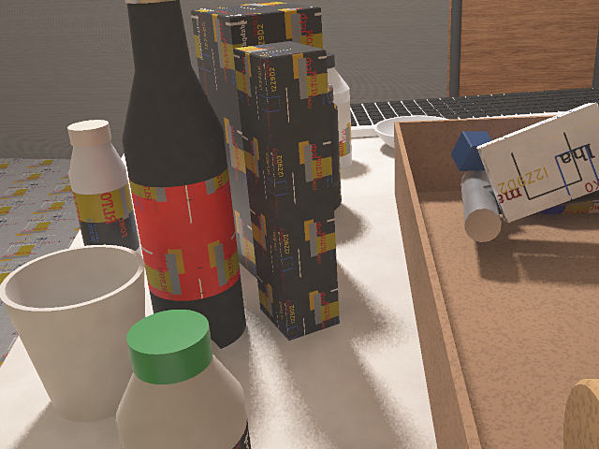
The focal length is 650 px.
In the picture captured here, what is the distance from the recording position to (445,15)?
2.734 m

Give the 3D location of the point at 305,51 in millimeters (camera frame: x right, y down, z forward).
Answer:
(3, -97, 366)

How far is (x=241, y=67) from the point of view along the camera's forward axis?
0.388 metres

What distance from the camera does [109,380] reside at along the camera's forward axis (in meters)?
0.360

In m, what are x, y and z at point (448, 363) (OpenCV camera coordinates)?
(0.063, 0.059, 0.274)

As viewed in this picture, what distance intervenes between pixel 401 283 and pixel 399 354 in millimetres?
90

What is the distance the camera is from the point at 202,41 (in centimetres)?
48.6

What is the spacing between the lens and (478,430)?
0.336 meters

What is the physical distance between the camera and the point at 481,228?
0.483 m

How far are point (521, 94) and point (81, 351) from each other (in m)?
0.775

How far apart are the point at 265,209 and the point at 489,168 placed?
18.1 cm

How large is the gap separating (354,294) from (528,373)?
144 millimetres

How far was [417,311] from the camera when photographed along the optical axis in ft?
1.384

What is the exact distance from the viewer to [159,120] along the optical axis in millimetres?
366

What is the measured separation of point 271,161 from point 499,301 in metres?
0.192

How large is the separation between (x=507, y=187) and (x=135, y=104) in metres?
0.274

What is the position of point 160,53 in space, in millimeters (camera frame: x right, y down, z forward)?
(-76, -94, 361)

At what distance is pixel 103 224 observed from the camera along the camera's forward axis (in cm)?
51.3
